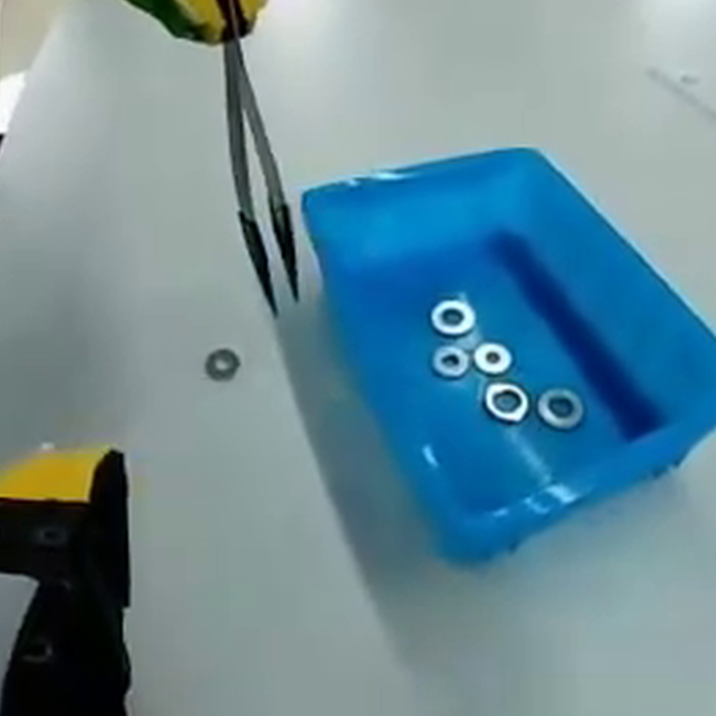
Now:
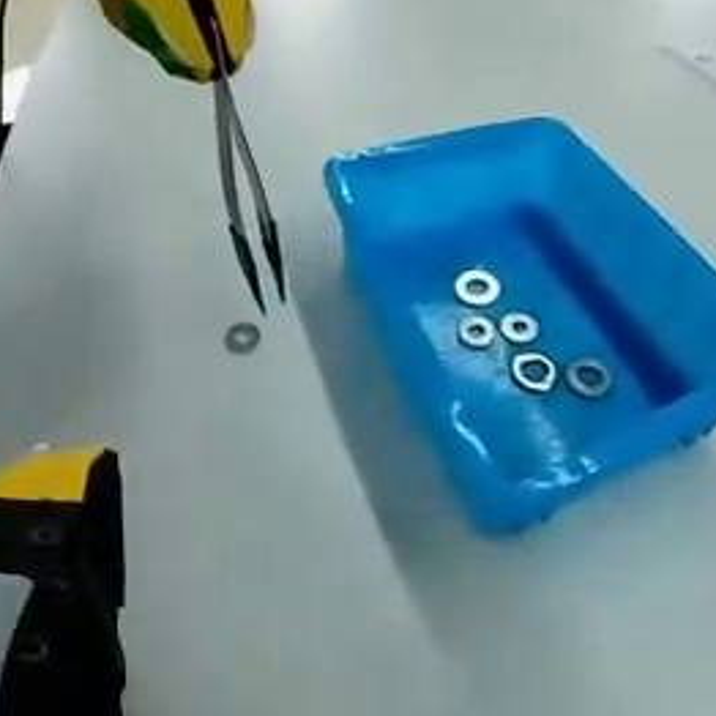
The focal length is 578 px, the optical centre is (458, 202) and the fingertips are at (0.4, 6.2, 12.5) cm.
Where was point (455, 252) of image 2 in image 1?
[431, 282]
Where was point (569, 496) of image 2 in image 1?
[538, 526]
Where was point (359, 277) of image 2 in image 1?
[335, 307]
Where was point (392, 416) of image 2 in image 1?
[366, 446]
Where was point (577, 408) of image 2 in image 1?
[549, 439]
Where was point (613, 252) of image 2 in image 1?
[588, 284]
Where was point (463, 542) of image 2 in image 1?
[434, 569]
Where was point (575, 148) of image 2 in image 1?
[551, 179]
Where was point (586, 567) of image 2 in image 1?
[557, 595]
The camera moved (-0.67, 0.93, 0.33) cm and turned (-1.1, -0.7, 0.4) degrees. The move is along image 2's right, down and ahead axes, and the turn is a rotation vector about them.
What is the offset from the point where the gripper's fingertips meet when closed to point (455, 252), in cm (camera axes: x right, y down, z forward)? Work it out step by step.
In image 1: (431, 282)
Lens distortion: small
Corrected for the turn = (431, 282) rotated by (1.1, 0.7, -0.4) degrees = (439, 271)
Shift in y = 271 - 252 = 19 px
Pixels from centre = 271 - 202 = 69 px
Depth = (focal length * move down - pixels from centre * move ahead) / shift = (578 * 0.93 - 69 * 0.33) / 19 = (537.54 - 22.77) / 19 = 514.77 / 19 = 27.1 cm
Right of the camera = (x - centre x) * depth / focal length = (455 - 458) * 27.1 / 578 = -0.1 cm
Down from the camera = (y - centre y) * depth / focal length = (252 - 202) * 27.1 / 578 = 2.3 cm
Offset = (right, down, depth) - fingertips = (-0.1, 2.3, 27.1) - (0.4, 6.2, 12.5) = (-0.5, -3.9, 14.6) cm
Between the fingers? no
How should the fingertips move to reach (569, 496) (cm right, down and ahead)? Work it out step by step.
In image 1: (538, 526)
Lens distortion: too large to triangulate
Estimated depth ~ 14.1 cm
Right of the camera ~ 3.0 cm
Down from the camera ~ 8.0 cm
Offset = (right, down, depth) - fingertips = (3.0, 8.0, 14.1) - (0.4, 6.2, 12.5) = (2.6, 1.8, 1.6) cm
Between the fingers? no
